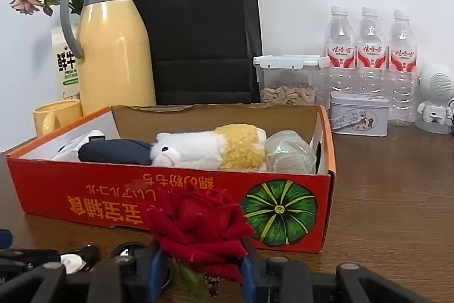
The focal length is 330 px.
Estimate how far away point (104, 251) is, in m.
0.274
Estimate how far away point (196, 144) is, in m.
0.320
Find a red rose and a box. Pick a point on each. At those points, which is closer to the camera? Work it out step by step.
Red rose: pixel (199, 226), depth ~ 12.6 cm
Box: pixel (94, 194), depth ~ 29.1 cm
Compare the depths: 12.6 < 29.1
Answer: red rose
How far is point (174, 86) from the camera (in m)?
0.645
